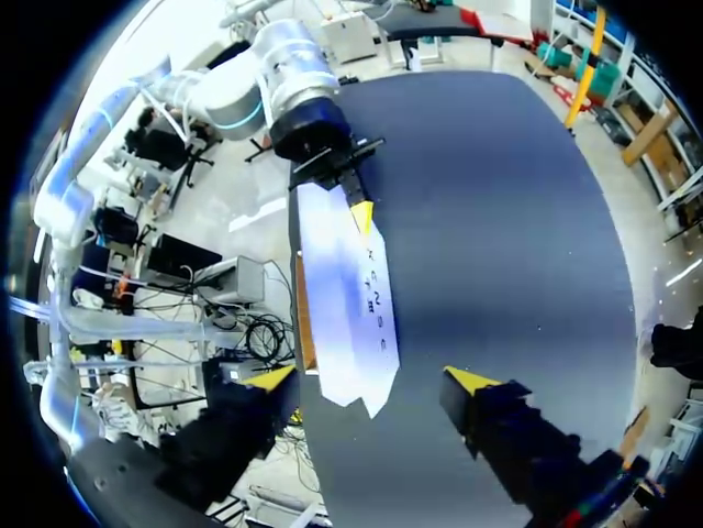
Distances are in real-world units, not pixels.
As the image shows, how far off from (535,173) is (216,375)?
1378mm

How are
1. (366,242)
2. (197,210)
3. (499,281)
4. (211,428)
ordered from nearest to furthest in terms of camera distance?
(211,428) < (366,242) < (499,281) < (197,210)

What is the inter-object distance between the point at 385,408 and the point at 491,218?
36.0cm

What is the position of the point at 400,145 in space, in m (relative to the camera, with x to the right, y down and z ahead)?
(0.067, -0.278, 0.409)

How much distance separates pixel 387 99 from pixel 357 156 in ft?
1.23

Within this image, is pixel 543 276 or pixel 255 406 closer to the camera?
pixel 255 406

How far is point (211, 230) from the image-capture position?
65.38 inches

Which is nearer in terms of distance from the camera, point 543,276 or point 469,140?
point 543,276

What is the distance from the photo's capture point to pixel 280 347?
110.9 centimetres

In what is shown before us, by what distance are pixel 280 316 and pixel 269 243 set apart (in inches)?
20.53

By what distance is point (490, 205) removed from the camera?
1.125 feet

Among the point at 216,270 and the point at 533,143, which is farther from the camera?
the point at 216,270

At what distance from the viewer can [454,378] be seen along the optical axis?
92 millimetres

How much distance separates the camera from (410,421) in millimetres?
315

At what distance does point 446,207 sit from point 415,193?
2.40 inches

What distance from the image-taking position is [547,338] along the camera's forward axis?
0.28 metres

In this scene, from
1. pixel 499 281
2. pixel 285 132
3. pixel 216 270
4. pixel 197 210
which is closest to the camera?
pixel 285 132

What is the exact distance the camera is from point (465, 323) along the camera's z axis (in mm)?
323

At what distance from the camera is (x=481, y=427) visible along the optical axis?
0.06 meters

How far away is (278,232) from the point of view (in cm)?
138.6

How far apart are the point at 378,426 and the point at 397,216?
0.36 m

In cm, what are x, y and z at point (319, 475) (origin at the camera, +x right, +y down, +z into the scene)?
(-9.6, 38.4, 33.0)

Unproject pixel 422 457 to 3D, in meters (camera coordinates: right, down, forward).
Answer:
(0.092, 0.292, 0.295)
